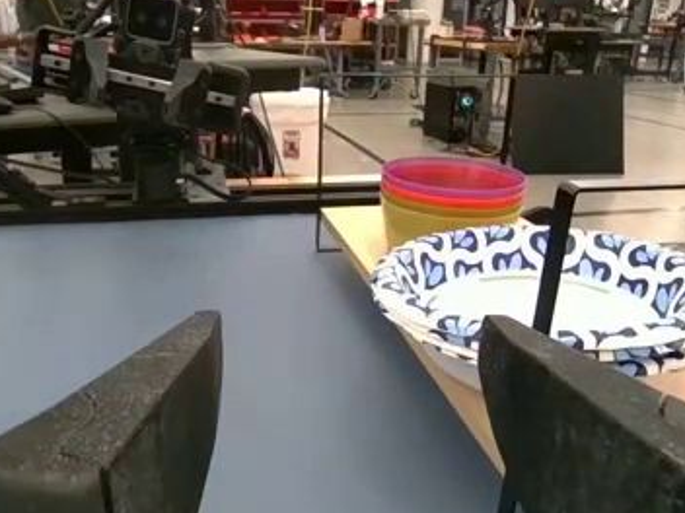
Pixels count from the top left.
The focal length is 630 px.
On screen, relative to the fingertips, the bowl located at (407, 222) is higher.
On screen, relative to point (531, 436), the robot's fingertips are higher.
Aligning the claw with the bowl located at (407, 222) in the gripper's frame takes 7.9 centimeters right and 11.5 centimeters down.
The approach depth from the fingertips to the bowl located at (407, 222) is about 38.3 centimeters.
